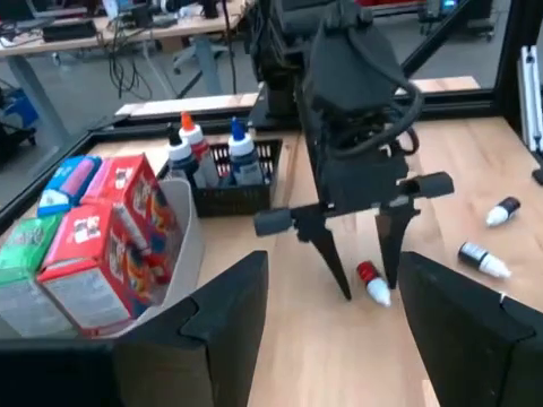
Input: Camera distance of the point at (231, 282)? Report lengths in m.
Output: 0.08 m
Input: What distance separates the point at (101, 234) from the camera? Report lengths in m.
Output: 0.28 m
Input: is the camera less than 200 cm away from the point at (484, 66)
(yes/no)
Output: no
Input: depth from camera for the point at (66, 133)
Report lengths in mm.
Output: 2764 mm
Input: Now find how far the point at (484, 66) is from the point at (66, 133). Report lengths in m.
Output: 3.27 m
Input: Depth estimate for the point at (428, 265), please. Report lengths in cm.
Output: 9 cm
